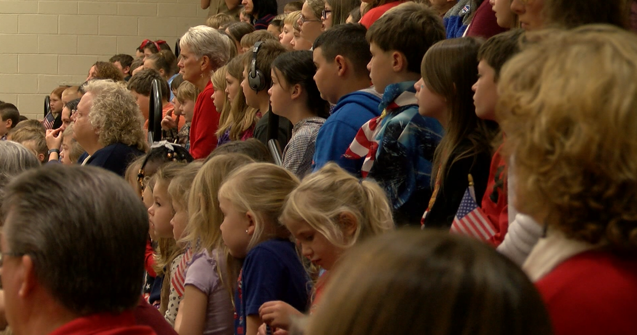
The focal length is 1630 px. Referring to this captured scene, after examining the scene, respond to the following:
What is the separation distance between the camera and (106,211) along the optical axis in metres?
2.69

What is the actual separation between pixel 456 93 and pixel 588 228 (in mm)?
2267

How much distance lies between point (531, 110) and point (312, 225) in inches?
79.6

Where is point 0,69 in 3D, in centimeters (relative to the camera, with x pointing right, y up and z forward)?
(-364, 112, 1869)

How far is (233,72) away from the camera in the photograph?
820 cm

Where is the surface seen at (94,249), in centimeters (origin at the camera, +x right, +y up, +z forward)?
(-36, -13, 262)

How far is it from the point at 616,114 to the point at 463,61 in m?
2.37

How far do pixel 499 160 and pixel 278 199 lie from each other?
1238 millimetres

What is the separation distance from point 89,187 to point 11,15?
16331 millimetres

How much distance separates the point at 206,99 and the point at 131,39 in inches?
389

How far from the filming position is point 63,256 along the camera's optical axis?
102 inches

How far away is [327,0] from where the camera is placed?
829 cm

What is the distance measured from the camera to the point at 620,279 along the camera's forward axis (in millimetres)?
2064

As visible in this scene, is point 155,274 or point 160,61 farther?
point 160,61

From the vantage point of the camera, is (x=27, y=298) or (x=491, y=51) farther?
(x=491, y=51)

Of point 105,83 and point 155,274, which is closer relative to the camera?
point 155,274

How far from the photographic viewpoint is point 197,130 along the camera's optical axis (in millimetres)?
9062

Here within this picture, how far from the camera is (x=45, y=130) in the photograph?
39.1ft

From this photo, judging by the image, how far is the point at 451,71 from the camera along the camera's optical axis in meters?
4.39

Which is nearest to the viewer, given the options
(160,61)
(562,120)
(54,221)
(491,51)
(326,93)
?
(562,120)

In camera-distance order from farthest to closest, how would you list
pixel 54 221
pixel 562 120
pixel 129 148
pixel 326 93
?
pixel 129 148 → pixel 326 93 → pixel 54 221 → pixel 562 120

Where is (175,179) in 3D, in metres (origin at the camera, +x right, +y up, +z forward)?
(-0.51, -0.04, 5.77)

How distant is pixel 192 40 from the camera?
32.0 ft
